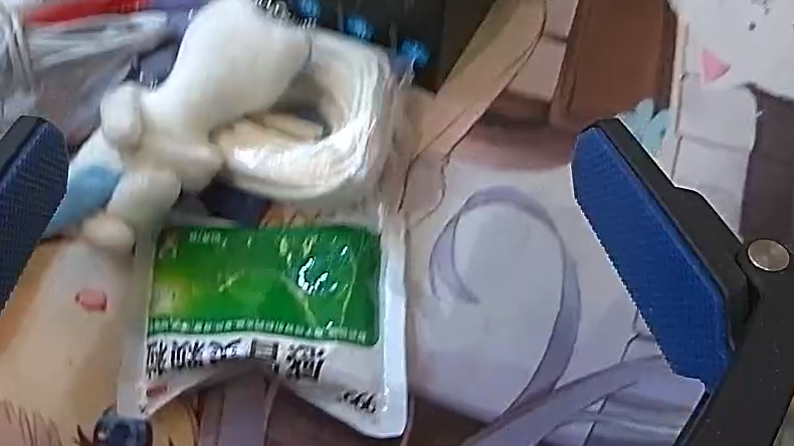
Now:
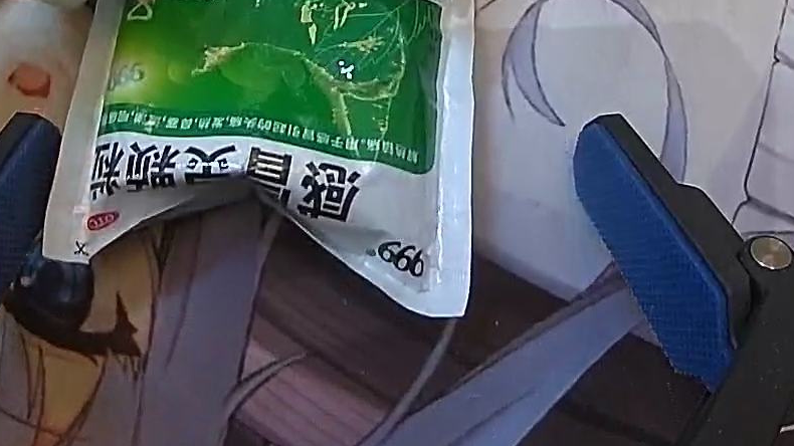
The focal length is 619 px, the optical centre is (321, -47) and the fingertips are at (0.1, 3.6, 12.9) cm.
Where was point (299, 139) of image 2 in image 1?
[283, 331]
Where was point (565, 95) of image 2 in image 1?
[480, 280]
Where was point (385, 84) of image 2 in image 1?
[341, 289]
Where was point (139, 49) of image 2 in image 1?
[170, 278]
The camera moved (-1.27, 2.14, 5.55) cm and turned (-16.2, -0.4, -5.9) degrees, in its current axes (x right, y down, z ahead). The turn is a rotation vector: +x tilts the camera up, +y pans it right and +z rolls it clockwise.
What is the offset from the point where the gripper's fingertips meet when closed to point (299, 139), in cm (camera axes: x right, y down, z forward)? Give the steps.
Same point in image 1: (283, 331)
Lens distortion: too large to triangulate
Depth ≈ 10.0 cm
Right of the camera = (x - centre x) * depth / focal length = (299 - 321) * 10.0 / 619 = -0.4 cm
Down from the camera = (y - centre y) * depth / focal length = (139 - (-47)) * 10.0 / 619 = 3.0 cm
Offset = (right, down, depth) - fingertips = (-0.4, 3.0, 10.0) - (0.1, 3.6, 12.9) = (-0.5, -0.6, -2.9) cm
Between the fingers? maybe
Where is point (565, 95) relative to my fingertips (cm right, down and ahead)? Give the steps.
Same point in image 1: (480, 280)
Lens distortion: significant, but it mostly cancels in the depth
Without the rotation = (480, 280) rotated by (16.2, 0.4, 5.9) degrees = (446, 94)
Disparity in x = 446 - 565 = -119 px
Pixels from centre = 446 - 321 = 125 px
Depth = (focal length * move right - pixels from centre * move ahead) / disparity = (619 * (-1.27) - 125 * 5.55) / (-119) = (-786.13 - 693.75) / (-119) = -1479.88 / (-119) = 12.4 cm
Right of the camera ≈ 5.3 cm
Down from the camera ≈ 3.1 cm
Offset = (right, down, depth) - fingertips = (5.3, 3.1, 12.4) - (0.1, 3.6, 12.9) = (5.2, -0.5, -0.5) cm
Between the fingers? no
